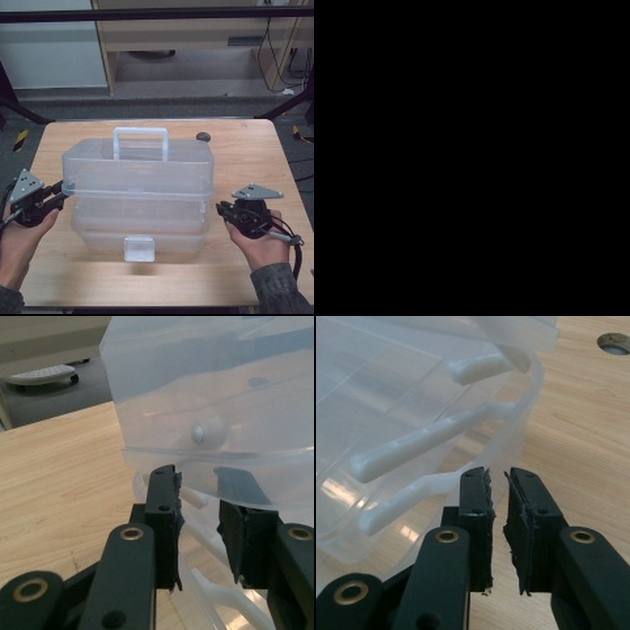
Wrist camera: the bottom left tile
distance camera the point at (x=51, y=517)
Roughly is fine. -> Along the camera's viewing axis, the point at (x=51, y=517) is 313 millimeters out.
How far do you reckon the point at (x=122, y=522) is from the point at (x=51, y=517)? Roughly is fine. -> The point at (x=51, y=517) lies at a distance from the point at (x=122, y=522) of about 78 millimeters.
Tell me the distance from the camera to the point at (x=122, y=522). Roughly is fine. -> The distance from the camera to the point at (x=122, y=522) comes out to 305 millimeters.
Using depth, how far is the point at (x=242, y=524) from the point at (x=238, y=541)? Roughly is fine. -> As the crow flies, the point at (x=242, y=524) to the point at (x=238, y=541) is 6 millimeters.
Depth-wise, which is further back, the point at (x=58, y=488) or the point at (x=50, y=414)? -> From the camera's viewpoint, the farther of the point at (x=58, y=488) and the point at (x=50, y=414) is the point at (x=50, y=414).
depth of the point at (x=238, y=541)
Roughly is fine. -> The estimated depth of the point at (x=238, y=541) from the camera is 82 millimeters.
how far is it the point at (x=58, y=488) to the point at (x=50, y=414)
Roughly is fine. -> The distance from the point at (x=58, y=488) to the point at (x=50, y=414) is 1374 millimeters.
